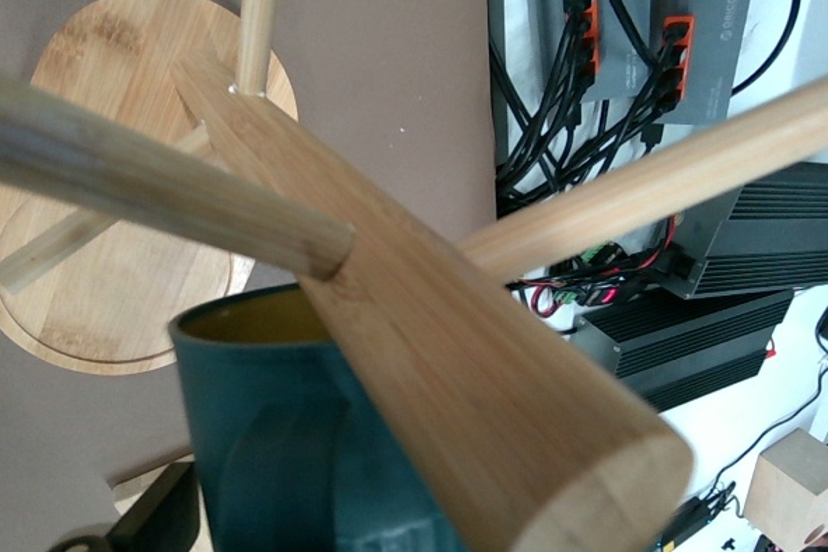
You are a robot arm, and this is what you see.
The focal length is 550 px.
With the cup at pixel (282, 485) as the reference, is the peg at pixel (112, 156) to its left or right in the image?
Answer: left
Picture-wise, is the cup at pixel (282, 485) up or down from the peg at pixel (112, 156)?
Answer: down
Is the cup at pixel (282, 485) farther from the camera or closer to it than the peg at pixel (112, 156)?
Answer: farther
